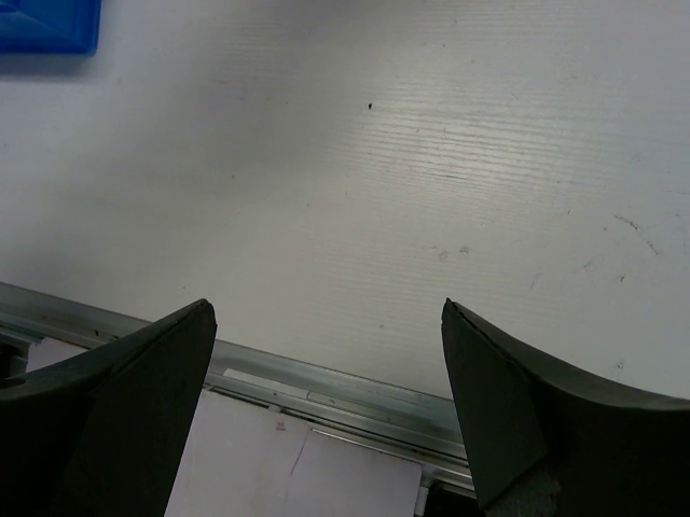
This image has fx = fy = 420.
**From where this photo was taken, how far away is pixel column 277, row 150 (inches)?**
12.9 inches

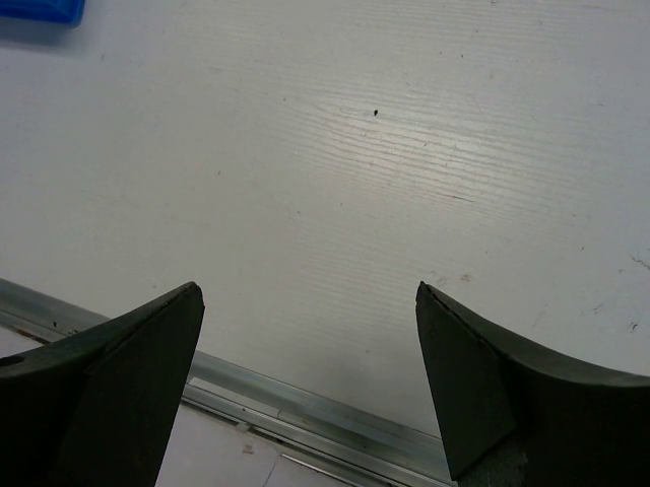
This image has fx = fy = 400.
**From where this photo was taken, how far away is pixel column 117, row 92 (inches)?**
12.5 inches

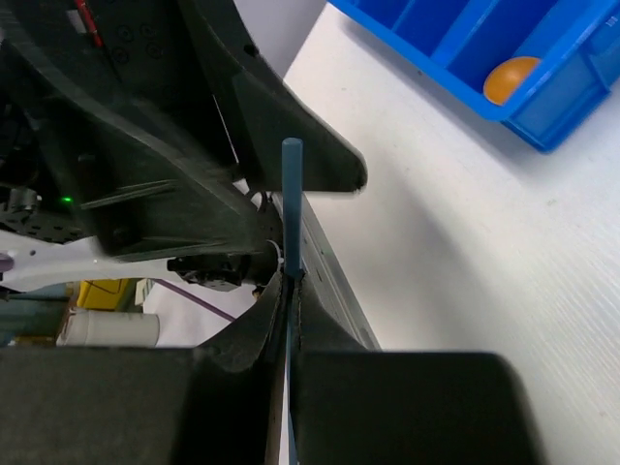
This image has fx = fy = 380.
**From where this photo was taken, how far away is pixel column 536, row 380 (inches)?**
10.6 inches

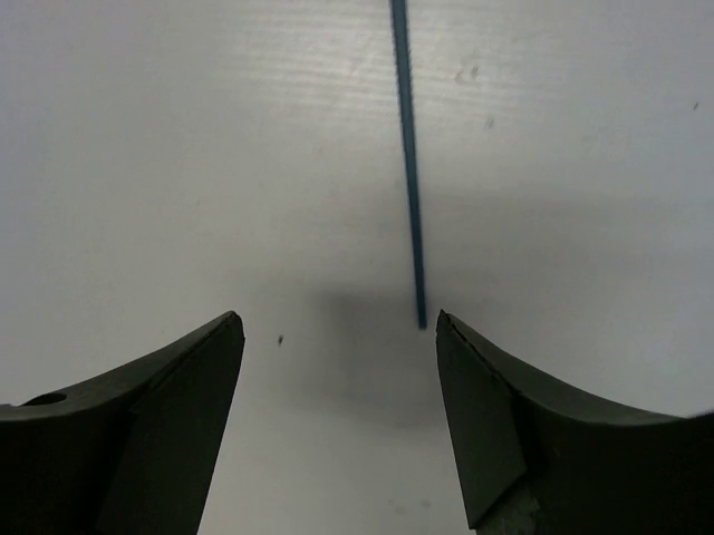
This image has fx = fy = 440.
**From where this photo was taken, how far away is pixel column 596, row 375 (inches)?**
8.4 inches

